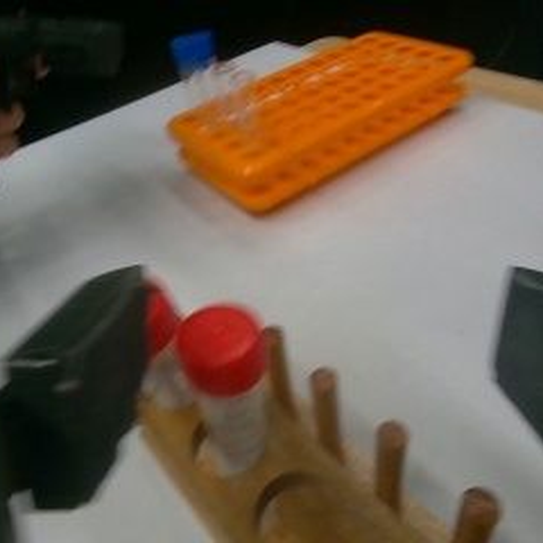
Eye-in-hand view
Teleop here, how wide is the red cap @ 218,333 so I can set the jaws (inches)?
0.7 inches
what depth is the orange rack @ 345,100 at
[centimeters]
38.4 centimeters
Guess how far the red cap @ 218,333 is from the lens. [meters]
0.112 meters
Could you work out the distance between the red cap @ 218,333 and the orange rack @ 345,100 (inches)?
12.5 inches
